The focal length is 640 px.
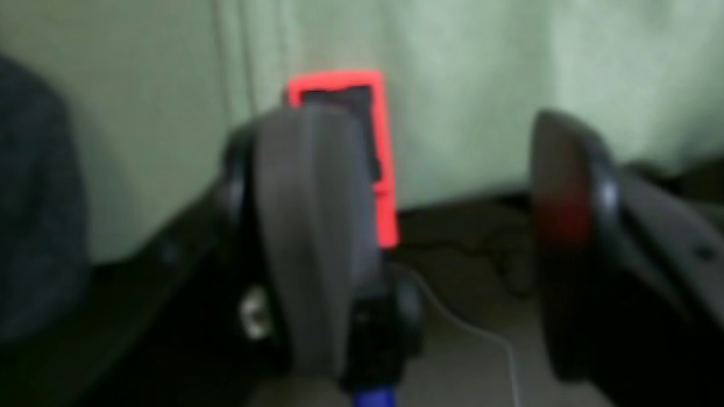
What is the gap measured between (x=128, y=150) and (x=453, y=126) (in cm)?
9.8

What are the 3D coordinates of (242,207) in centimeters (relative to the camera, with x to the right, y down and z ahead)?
(-1.6, 0.1, 9.0)

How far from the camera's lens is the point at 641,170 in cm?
20.6

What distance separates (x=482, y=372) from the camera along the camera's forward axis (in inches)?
39.14

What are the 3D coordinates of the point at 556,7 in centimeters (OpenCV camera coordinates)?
(6.3, -6.3, 19.8)

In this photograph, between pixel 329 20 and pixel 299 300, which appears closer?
pixel 299 300

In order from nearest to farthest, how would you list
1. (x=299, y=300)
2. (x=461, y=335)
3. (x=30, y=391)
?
(x=30, y=391) < (x=299, y=300) < (x=461, y=335)

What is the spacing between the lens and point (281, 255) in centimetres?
9.0

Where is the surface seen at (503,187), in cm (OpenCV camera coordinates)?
(4.7, -0.5, 20.6)

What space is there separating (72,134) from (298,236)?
0.442 feet

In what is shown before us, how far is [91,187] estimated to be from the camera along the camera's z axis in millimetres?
201

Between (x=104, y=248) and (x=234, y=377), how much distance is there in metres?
0.124

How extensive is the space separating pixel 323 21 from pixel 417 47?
3.0 centimetres

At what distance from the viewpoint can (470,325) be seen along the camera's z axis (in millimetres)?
983

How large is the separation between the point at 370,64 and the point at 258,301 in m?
0.120

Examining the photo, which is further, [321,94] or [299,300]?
[321,94]

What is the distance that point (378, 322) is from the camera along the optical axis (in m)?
0.160

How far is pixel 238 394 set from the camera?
0.314 feet

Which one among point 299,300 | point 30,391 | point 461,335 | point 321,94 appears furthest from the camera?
point 461,335

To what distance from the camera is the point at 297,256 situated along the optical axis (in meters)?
0.090

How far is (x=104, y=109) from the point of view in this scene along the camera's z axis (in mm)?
198

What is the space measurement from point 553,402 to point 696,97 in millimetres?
907

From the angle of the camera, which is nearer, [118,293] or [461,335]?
[118,293]
